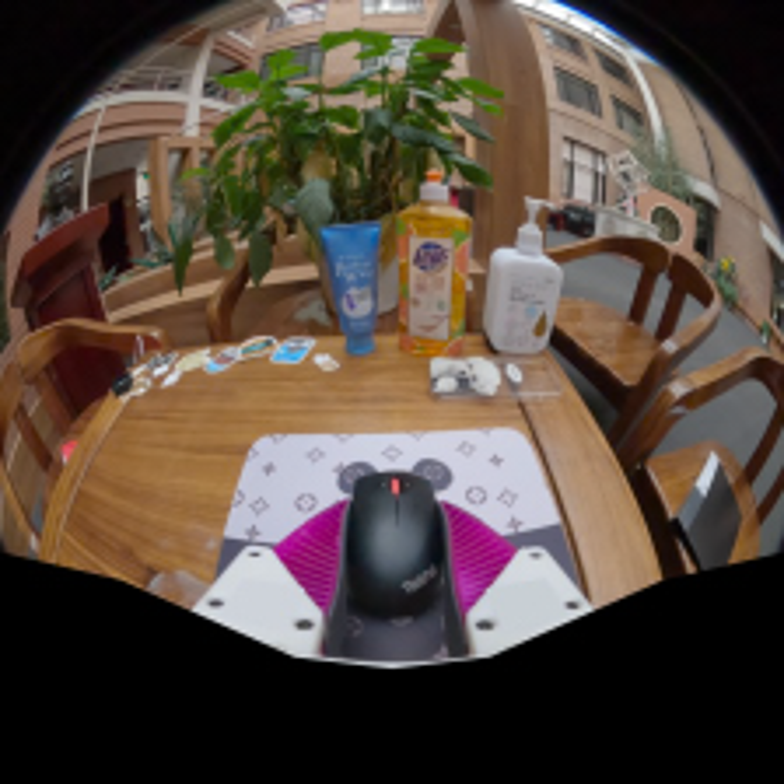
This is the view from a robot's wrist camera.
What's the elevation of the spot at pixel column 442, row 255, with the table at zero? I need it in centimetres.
Roughly 12.6 cm.

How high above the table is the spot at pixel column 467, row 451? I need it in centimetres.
Roughly 0.0 cm.

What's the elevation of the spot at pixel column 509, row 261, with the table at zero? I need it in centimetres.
Roughly 12.0 cm.

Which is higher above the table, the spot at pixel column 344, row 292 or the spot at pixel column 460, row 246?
The spot at pixel column 460, row 246.

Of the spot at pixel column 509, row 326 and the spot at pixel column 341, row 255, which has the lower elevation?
The spot at pixel column 509, row 326.

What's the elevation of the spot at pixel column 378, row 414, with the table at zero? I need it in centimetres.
Roughly 0.0 cm.

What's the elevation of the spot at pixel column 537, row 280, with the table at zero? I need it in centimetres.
Roughly 10.4 cm.

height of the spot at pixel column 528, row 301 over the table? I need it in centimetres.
Roughly 7.6 cm.

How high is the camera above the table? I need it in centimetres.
Roughly 20.4 cm.

